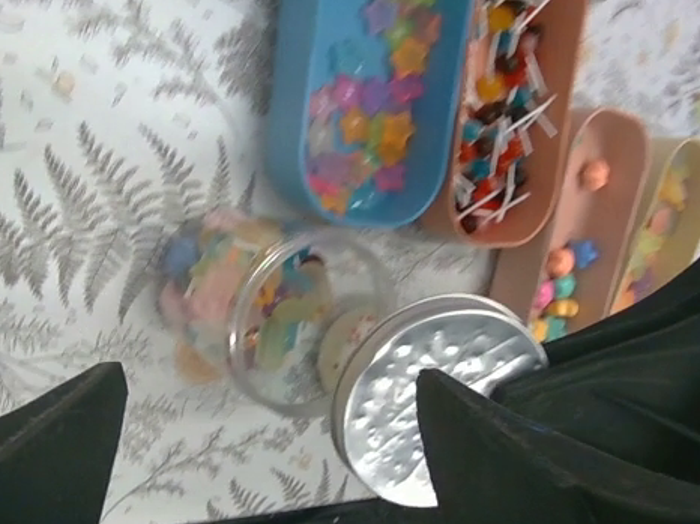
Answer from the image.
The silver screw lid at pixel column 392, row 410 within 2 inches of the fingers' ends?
no
